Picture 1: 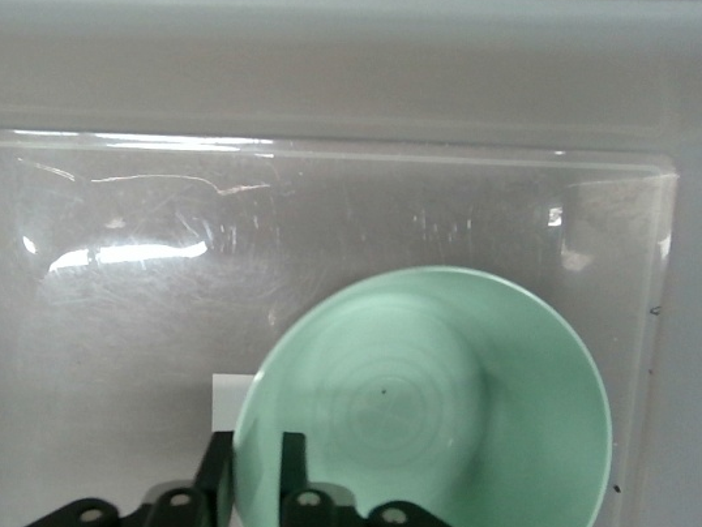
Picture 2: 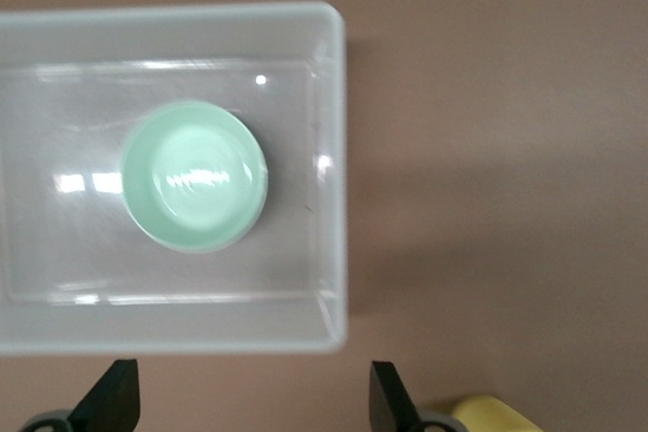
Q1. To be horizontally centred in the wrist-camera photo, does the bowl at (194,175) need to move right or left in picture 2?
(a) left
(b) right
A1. b

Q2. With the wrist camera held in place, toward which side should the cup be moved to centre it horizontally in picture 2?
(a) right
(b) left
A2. b

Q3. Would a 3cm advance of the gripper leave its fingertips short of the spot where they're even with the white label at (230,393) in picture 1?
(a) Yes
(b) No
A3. a

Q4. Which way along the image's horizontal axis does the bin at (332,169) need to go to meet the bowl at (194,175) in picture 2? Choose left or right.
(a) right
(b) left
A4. b

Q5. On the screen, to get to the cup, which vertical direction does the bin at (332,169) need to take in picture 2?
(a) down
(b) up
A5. a

